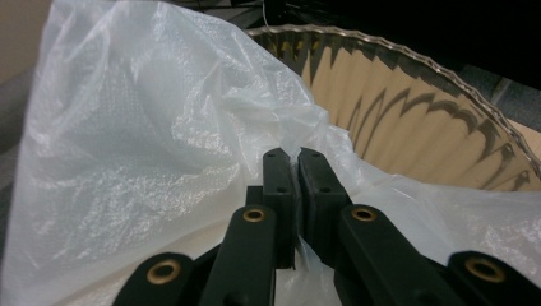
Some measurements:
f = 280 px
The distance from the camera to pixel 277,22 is 4.8 feet.
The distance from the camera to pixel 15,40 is 3.4 feet.
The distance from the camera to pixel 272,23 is 4.8 feet.
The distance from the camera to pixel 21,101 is 4.9 feet.
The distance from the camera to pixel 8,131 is 4.6 feet.
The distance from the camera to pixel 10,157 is 4.3 feet.
